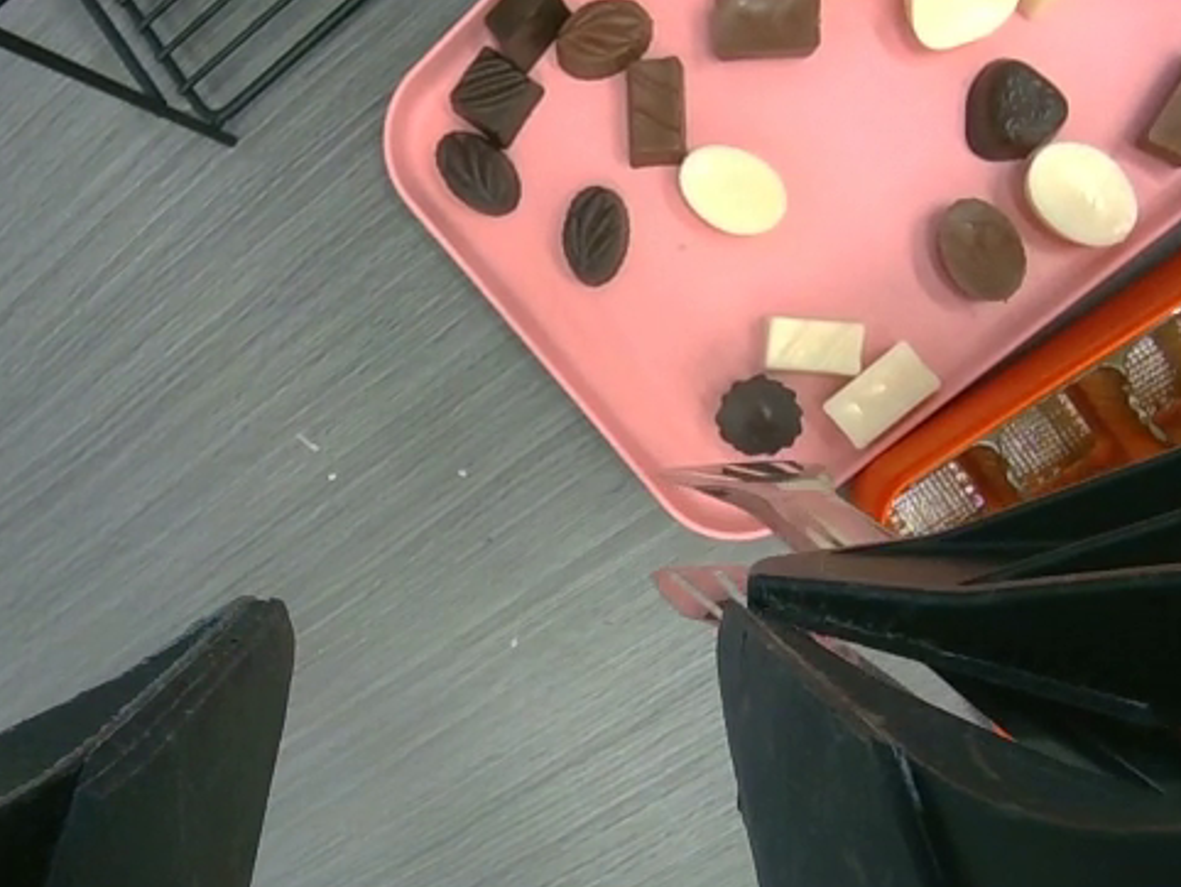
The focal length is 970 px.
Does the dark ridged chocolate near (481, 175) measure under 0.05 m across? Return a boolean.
True
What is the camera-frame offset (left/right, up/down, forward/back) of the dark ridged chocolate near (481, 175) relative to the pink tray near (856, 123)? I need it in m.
Left: 0.134 m, down: 0.014 m and forward: 0.014 m
